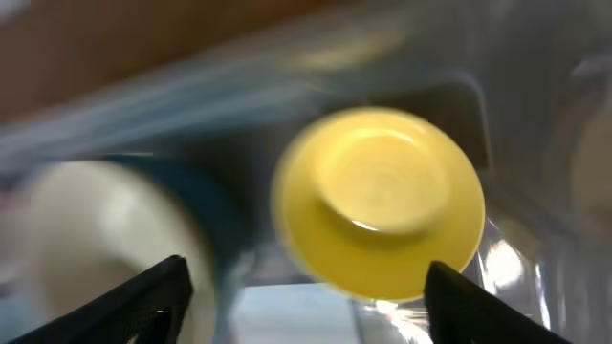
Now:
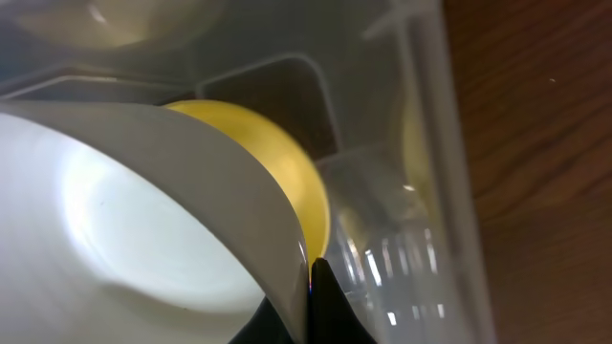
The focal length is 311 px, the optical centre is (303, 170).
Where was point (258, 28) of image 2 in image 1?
[431, 52]
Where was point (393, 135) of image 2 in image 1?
[555, 158]
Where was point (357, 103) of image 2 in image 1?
[518, 124]
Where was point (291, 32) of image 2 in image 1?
[461, 56]
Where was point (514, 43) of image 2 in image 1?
out of view
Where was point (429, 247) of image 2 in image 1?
[584, 279]
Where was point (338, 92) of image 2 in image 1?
[500, 112]
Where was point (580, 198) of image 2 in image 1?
out of view
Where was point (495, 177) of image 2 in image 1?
out of view
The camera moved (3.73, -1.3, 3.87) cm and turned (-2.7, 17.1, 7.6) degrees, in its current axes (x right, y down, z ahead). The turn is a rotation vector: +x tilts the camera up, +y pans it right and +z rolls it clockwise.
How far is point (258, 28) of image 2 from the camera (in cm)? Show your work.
Match in image 1: (431, 52)
Lens distortion: small
Without the rotation = (431, 52) rotated by (2.7, -17.1, -7.6) degrees = (317, 34)
Parallax in x = 317 - 258 = 59 px
Pixels from centre = 317 - 303 = 14 px
Depth = (focal length * move right - pixels from centre * move ahead) / parallax = (311 * 3.73 - 14 * 3.87) / 59 = (1160.03 - 54.18) / 59 = 1105.85 / 59 = 18.7 cm
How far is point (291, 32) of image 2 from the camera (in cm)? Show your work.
Match in image 1: (461, 56)
Lens distortion: small
Without the rotation = (461, 56) rotated by (2.7, -17.1, -7.6) degrees = (343, 37)
Parallax in x = 343 - 291 = 52 px
Pixels from centre = 343 - 303 = 40 px
Depth = (focal length * move right - pixels from centre * move ahead) / parallax = (311 * 3.73 - 40 * 3.87) / 52 = (1160.03 - 154.8) / 52 = 1005.23 / 52 = 19.3 cm
